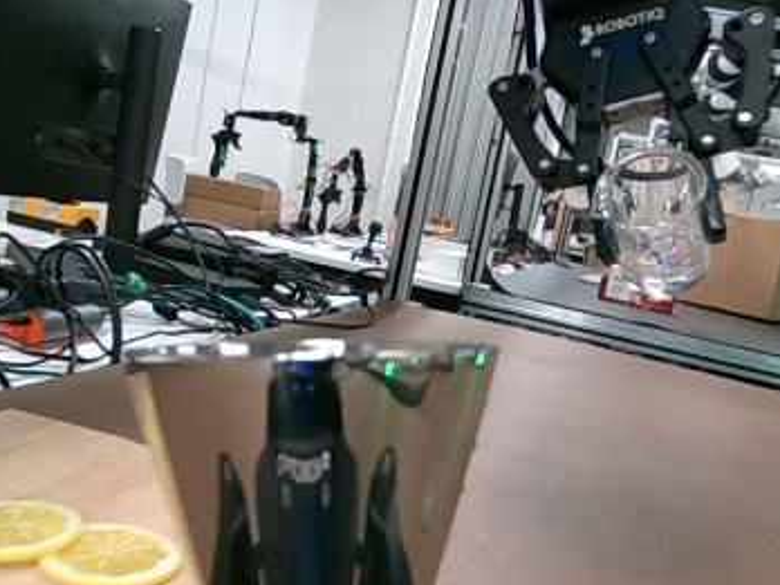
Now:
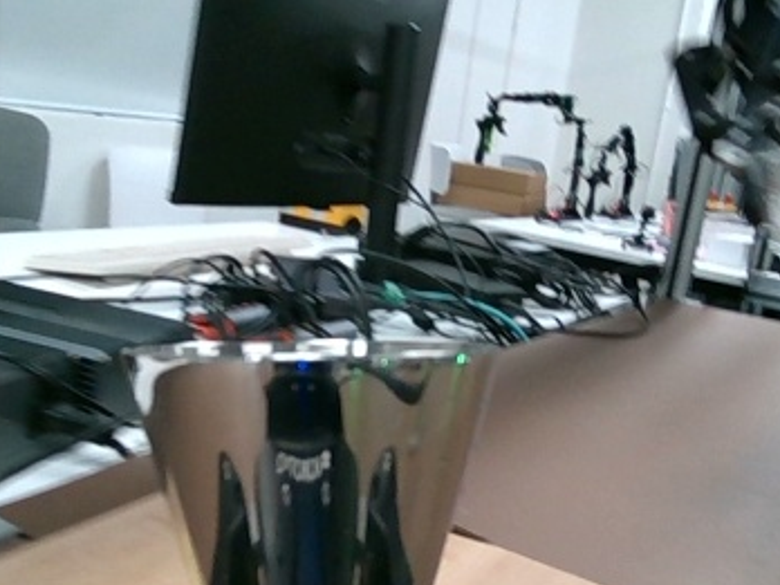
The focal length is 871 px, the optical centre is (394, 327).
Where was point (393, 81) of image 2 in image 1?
[136, 82]
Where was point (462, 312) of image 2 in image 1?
[205, 303]
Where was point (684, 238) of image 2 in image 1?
[405, 251]
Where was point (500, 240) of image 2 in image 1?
[239, 243]
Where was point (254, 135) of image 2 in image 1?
out of view
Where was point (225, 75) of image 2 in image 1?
out of view
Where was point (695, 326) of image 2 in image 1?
[418, 321]
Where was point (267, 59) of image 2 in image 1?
[8, 46]
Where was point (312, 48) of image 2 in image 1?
[54, 40]
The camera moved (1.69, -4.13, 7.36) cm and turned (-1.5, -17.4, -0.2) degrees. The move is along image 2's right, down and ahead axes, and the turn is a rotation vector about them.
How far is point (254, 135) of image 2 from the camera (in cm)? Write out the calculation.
Match in image 1: out of view, so can't triangulate
Depth by eye ~ 93.5 cm
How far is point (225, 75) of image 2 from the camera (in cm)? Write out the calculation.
Match in image 1: out of view, so can't triangulate
Depth by eye ~ 86.9 cm
